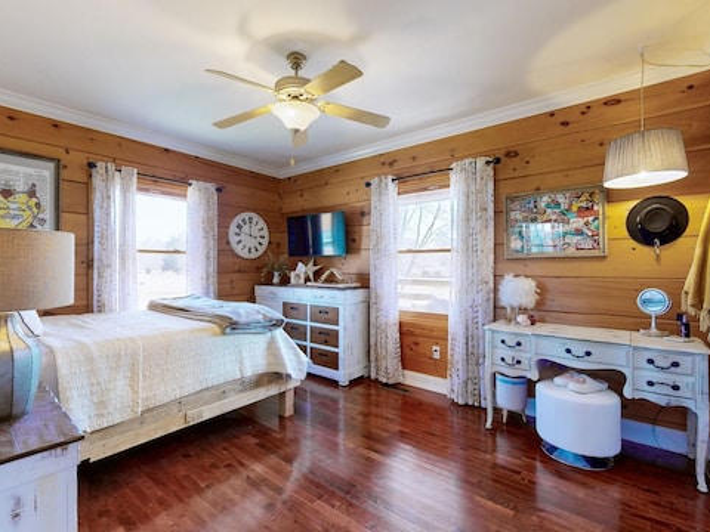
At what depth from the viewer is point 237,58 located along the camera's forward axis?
2.33m

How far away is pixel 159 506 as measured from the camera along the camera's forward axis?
1.85m

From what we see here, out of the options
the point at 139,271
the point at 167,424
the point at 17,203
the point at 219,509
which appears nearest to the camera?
the point at 219,509

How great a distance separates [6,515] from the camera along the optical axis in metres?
0.96

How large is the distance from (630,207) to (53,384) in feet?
11.8

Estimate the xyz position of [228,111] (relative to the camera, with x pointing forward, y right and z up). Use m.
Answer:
(3.13, -1.05, 1.28)

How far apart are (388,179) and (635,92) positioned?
1.96 metres

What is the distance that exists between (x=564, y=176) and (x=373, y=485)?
8.35 feet

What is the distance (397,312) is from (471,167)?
4.92ft

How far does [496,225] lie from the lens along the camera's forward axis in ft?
10.9

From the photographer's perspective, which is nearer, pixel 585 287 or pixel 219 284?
pixel 585 287

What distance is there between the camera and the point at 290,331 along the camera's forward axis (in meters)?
4.23

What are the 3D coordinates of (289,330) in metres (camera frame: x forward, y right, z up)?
(4.25, -0.74, -0.71)

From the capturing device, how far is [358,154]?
419 cm

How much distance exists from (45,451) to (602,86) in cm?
361

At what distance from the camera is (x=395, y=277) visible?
3844 mm

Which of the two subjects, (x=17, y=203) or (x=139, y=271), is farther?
(x=139, y=271)

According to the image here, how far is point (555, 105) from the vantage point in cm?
303

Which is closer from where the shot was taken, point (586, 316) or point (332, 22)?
point (332, 22)

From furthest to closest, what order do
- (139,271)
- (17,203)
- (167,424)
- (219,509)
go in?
(139,271), (17,203), (167,424), (219,509)

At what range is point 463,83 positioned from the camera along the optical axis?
2767 mm

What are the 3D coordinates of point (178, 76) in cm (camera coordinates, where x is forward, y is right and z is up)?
(254, -121, 129)

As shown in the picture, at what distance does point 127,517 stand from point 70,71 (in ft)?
8.88
